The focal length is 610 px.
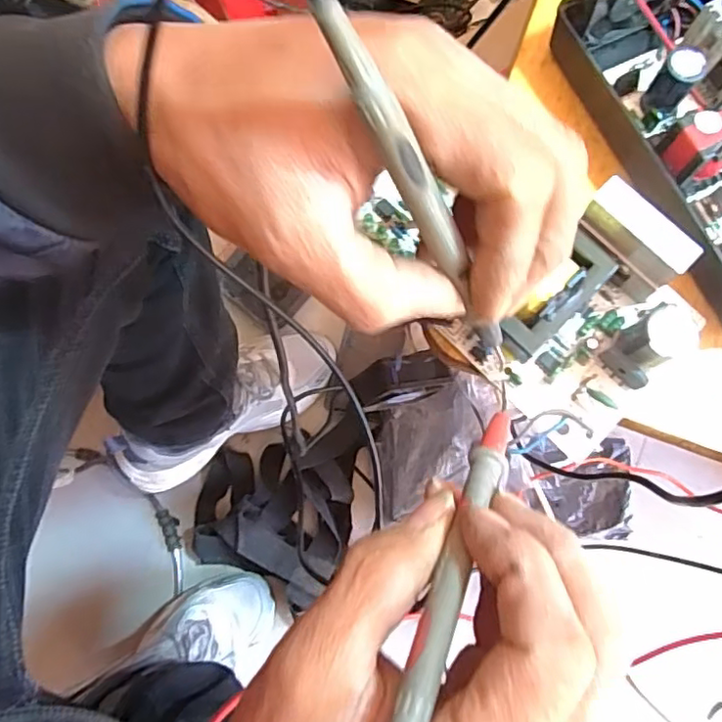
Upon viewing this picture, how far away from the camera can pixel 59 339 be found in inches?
14.03

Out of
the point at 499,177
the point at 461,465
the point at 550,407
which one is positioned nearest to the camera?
the point at 499,177

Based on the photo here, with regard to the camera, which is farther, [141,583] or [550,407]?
[141,583]

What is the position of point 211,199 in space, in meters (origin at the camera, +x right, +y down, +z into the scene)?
(-0.042, -0.047, 0.175)

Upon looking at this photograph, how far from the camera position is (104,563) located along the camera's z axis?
31.65 inches

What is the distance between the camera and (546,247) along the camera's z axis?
18.0 cm

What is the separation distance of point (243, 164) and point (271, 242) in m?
0.022

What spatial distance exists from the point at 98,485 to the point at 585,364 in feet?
2.334

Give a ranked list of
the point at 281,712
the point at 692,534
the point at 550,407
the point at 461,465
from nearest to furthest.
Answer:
the point at 281,712 < the point at 550,407 < the point at 461,465 < the point at 692,534

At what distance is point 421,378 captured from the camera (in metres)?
0.429

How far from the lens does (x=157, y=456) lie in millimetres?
697

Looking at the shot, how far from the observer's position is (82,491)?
81.0 cm

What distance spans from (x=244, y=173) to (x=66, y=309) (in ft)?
0.736

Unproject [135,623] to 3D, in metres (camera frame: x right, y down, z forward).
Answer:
(-0.268, 0.315, 0.799)

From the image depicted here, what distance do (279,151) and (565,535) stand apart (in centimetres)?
14.2

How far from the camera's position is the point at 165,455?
27.20 inches

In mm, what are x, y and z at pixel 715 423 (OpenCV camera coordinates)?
(162, 28, 262)

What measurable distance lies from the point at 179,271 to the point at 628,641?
695 mm

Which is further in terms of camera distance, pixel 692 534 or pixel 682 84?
pixel 692 534

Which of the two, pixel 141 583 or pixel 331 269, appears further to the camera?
pixel 141 583

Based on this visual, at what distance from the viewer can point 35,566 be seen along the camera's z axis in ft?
2.585

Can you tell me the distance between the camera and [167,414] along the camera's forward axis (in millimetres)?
609
